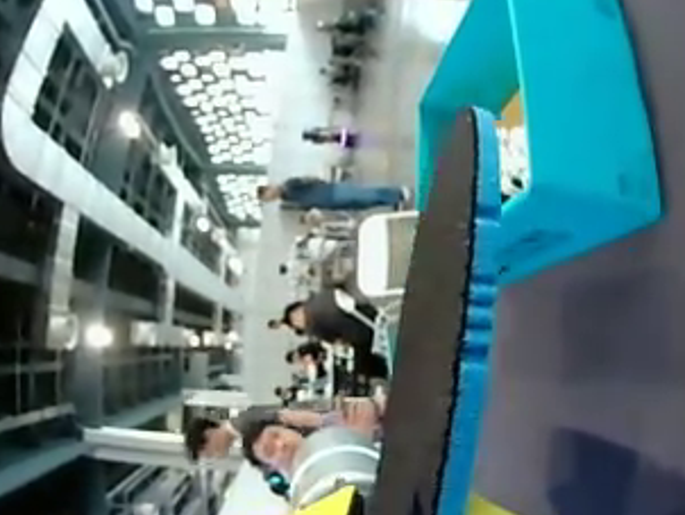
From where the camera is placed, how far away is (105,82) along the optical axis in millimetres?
5820

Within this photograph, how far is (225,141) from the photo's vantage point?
7586mm

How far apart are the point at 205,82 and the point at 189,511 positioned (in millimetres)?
6607

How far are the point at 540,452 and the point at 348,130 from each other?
6747 mm

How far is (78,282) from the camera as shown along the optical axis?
6.003 m

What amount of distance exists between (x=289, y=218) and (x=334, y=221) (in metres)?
0.847

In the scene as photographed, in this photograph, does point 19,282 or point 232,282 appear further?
point 232,282

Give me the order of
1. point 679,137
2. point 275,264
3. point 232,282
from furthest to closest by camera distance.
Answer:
point 232,282, point 275,264, point 679,137

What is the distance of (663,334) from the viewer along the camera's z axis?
337 millimetres

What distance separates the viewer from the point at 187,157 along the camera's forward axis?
778.9cm

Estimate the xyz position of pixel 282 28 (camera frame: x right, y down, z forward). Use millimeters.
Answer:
(-973, -3428, 6537)

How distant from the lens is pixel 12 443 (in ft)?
14.864

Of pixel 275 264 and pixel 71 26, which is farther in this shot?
pixel 275 264

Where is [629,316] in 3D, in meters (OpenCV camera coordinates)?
(0.268, 0.050, 0.388)

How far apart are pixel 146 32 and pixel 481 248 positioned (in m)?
7.941

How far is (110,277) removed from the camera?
21.236ft

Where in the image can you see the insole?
(432, 395)

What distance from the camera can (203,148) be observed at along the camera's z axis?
769.3 centimetres
